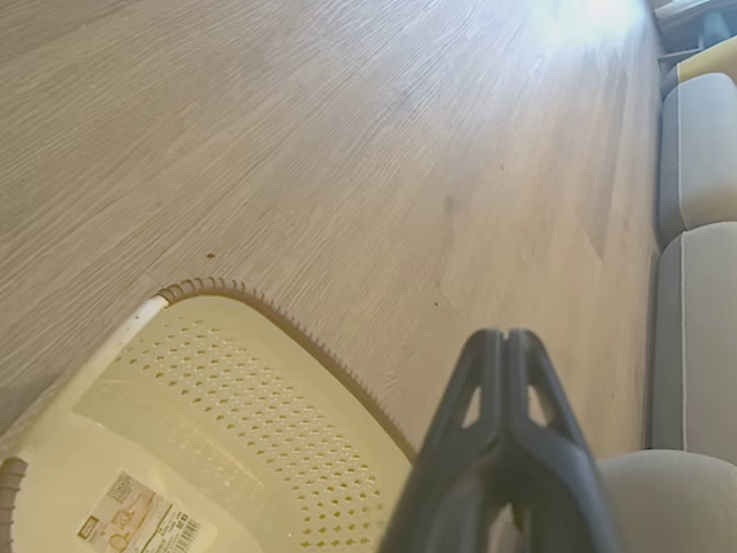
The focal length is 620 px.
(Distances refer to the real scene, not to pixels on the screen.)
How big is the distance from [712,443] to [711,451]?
0.017m

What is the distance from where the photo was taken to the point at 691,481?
2.275 feet

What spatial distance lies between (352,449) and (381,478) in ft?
0.120

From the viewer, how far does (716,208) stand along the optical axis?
5.924 ft

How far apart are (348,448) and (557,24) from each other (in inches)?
64.05

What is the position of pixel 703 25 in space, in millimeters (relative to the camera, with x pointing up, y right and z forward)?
(1442, 1864, 3119)

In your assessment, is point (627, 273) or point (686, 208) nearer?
point (627, 273)

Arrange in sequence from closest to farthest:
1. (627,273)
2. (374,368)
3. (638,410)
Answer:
(374,368)
(638,410)
(627,273)

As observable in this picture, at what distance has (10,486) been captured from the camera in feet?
1.122

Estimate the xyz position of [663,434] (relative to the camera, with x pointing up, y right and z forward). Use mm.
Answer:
(-365, 660, 1286)

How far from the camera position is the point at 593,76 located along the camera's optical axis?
6.280 ft

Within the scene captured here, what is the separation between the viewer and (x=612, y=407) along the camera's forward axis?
126.1 cm

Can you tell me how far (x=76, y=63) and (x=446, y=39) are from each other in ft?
2.407

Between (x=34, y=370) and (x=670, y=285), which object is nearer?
(x=34, y=370)

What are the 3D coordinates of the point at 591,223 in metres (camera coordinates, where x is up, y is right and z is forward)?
(0.139, 0.561, 1.494)

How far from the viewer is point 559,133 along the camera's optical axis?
1510 mm

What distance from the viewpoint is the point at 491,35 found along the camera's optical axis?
4.395 ft

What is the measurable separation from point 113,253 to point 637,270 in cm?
145.9

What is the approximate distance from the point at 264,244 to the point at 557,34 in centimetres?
140.3

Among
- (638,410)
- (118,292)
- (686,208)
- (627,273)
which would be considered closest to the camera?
(118,292)

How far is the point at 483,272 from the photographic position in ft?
3.341

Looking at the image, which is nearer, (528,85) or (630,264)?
(528,85)

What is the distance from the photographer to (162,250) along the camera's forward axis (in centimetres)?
61.3
